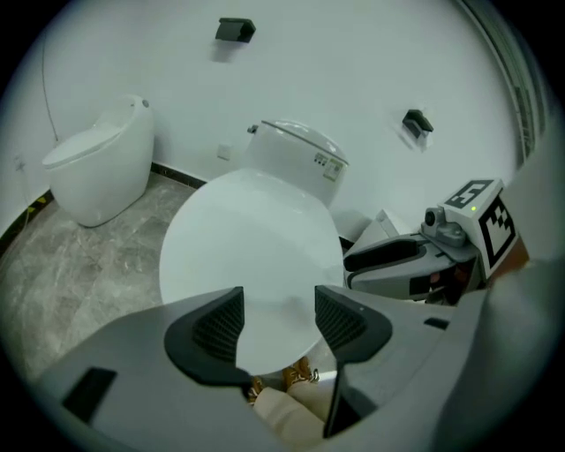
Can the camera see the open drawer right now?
no

